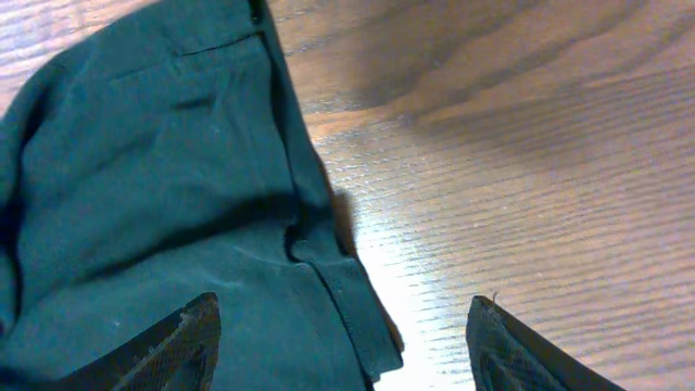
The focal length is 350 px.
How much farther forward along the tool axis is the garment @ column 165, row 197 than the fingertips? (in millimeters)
104 mm
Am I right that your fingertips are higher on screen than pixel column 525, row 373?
Yes
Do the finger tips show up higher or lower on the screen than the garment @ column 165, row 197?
Lower
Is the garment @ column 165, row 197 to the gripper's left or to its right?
Left
